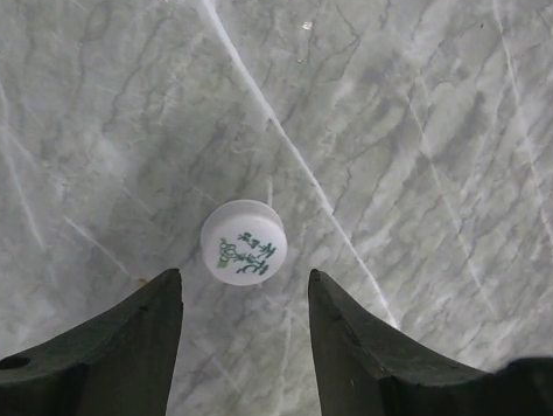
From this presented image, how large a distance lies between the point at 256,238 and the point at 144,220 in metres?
0.04

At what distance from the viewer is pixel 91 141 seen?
0.472ft

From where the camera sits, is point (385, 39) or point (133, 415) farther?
point (385, 39)

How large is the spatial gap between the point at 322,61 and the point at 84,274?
0.11 metres

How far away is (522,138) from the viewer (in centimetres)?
17.1

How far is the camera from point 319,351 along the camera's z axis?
0.379ft

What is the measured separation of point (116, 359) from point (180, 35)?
9.4 centimetres

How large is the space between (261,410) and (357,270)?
0.278 ft

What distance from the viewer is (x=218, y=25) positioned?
0.445 ft

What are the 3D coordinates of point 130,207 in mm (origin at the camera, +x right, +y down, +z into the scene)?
(-50, 0, 156)

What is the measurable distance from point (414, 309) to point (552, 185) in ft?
0.24

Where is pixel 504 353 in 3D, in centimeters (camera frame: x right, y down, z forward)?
(11.1, 7.1, 22.3)

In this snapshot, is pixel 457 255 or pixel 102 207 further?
pixel 457 255

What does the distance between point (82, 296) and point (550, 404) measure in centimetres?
16.5

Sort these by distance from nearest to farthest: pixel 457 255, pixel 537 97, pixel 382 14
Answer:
1. pixel 382 14
2. pixel 537 97
3. pixel 457 255

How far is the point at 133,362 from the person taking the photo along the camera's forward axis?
0.09m

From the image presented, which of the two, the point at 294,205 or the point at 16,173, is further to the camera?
the point at 294,205

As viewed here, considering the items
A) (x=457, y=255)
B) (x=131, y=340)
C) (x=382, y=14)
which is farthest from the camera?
(x=457, y=255)

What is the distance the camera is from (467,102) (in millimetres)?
161

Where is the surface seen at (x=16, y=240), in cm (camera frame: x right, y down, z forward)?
(-8.9, 1.1, 15.4)

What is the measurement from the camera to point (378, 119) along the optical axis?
0.16m

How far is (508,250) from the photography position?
19.4 centimetres

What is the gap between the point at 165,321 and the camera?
0.397 feet
